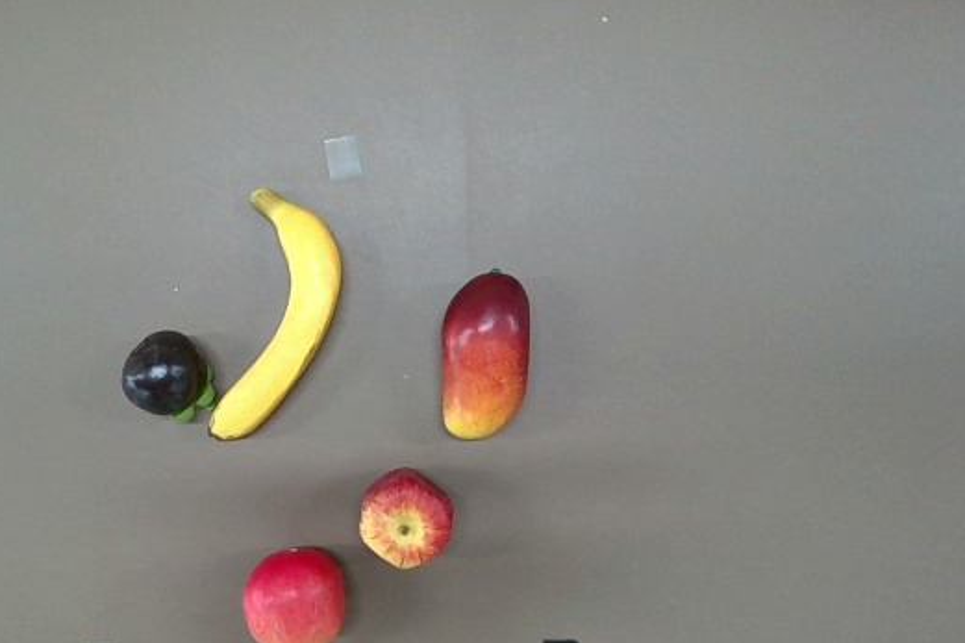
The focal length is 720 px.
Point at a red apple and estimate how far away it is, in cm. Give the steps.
Pixel: (404, 523)
Endpoints: (372, 485), (437, 551)
Apparent span = sqrt((437 - 372)^2 + (551 - 485)^2) = 93 px
Real span ≈ 6.6 cm
Distance = focal length * real span / apparent span = 720 * 6.6 / 93 = 51.1 cm
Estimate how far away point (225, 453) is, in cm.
57.3
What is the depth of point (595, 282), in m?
0.544
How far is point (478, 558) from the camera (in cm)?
57.6
